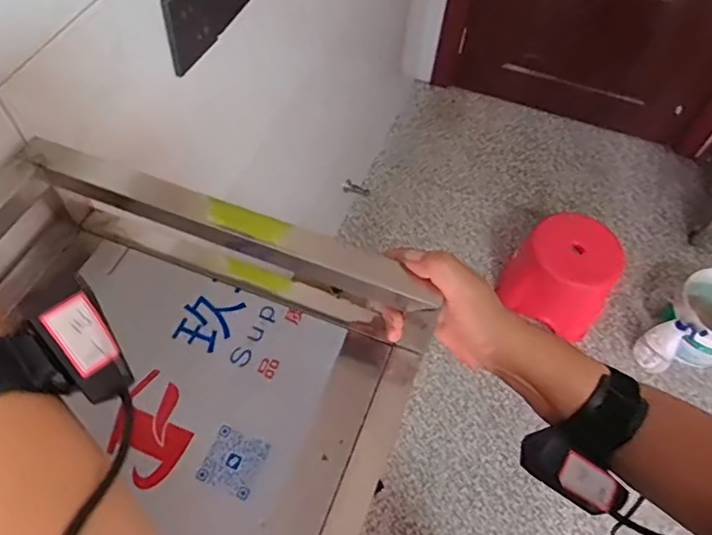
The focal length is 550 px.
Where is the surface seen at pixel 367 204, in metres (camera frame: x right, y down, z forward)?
(0.034, -0.195, 1.727)

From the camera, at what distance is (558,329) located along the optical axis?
1.508m

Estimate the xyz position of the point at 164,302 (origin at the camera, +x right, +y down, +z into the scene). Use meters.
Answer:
(-0.240, 0.043, 0.687)

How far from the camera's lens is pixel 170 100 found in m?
0.795

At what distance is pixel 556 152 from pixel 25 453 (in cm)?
190.4

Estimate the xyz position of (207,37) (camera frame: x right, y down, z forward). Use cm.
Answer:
(-17.3, -26.7, 64.0)

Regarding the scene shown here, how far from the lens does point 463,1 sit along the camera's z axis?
6.095 ft

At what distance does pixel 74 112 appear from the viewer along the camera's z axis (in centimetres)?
67.9

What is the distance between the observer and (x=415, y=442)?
138.2cm

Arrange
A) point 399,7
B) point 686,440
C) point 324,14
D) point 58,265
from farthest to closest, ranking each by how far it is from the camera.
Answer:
point 399,7 > point 324,14 > point 58,265 > point 686,440

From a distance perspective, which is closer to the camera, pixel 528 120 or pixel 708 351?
pixel 708 351

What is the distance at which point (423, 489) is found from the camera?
1.327m

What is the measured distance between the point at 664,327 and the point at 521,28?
1.073 m

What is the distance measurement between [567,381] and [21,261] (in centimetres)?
45.5

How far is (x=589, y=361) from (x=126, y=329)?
51.4cm

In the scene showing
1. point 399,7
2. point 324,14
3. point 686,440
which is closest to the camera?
point 686,440

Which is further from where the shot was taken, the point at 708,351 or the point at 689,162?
the point at 689,162

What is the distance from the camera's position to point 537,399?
0.411 meters

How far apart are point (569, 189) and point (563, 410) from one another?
1534mm

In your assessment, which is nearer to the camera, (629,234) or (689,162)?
(629,234)

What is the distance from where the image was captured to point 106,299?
64.9 centimetres

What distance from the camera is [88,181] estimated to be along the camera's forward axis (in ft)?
1.388

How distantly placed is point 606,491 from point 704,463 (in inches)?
3.15
